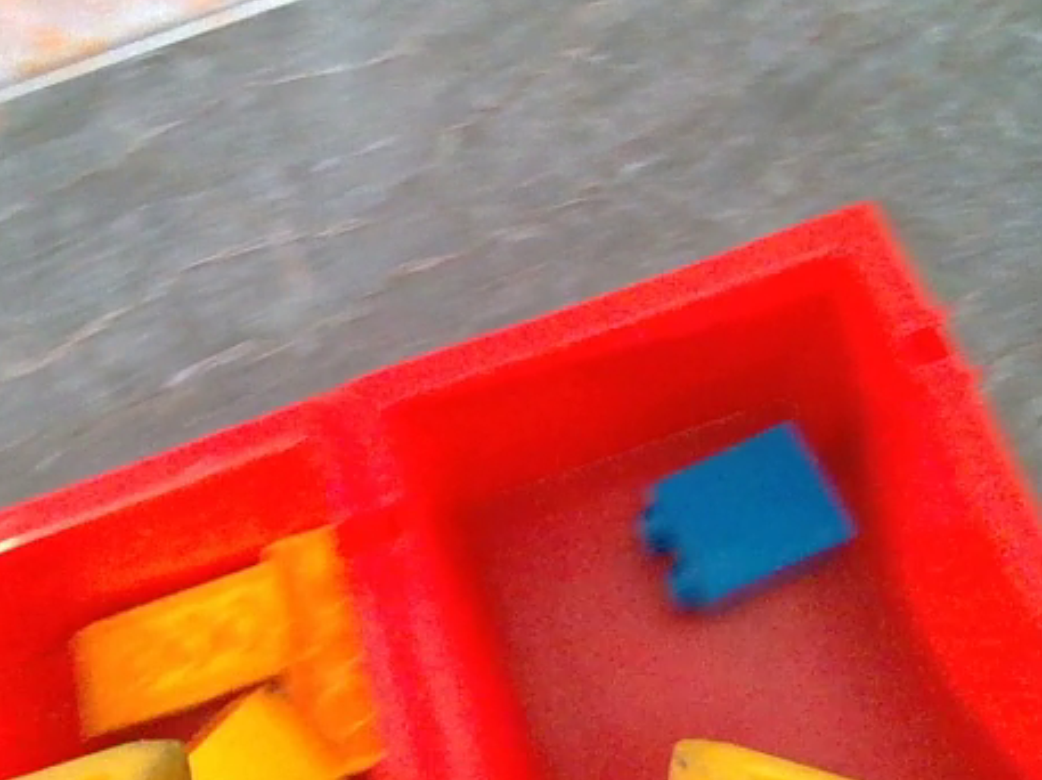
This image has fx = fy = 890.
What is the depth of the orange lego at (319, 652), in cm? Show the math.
Actual span: about 6.2 cm
Opposite edges: (297, 537), (343, 770)
Apparent span = sqrt((343 - 297)^2 + (770 - 537)^2) = 237 px
Depth = focal length * actual span / apparent span = 890 * 6.2 / 237 = 23.3 cm
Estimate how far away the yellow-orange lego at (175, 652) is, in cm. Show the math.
Actual span: about 6.5 cm
Opposite edges: (81, 687), (285, 613)
Apparent span = sqrt((285 - 81)^2 + (687 - 613)^2) = 217 px
Depth = focal length * actual span / apparent span = 890 * 6.5 / 217 = 26.7 cm
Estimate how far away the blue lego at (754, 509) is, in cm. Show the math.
Actual span: about 4.1 cm
Opposite edges: (667, 553), (822, 476)
Apparent span = sqrt((822 - 667)^2 + (553 - 476)^2) = 173 px
Depth = focal length * actual span / apparent span = 890 * 4.1 / 173 = 21.1 cm
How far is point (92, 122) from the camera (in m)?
0.356
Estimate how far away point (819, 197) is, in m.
0.271
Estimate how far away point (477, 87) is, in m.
0.316
